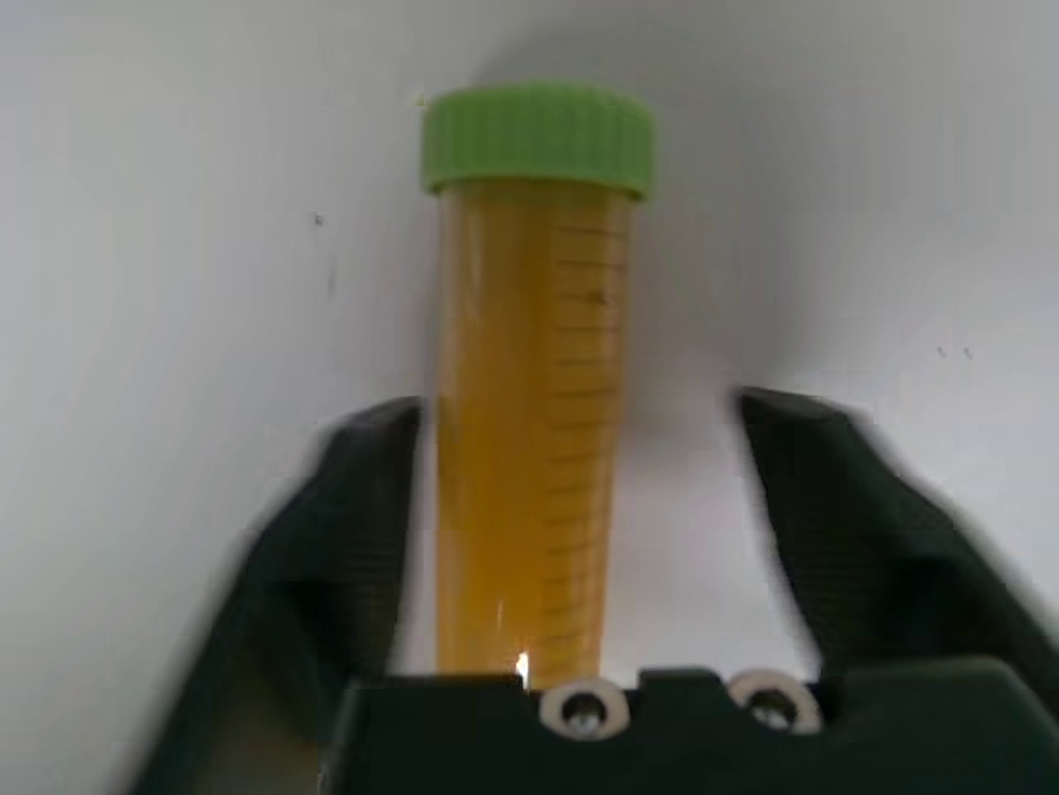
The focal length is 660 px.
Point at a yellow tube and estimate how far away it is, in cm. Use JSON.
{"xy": [535, 247], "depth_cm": 8.8}
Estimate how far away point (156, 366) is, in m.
0.117
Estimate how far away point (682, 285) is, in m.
0.105
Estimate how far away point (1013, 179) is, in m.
0.106
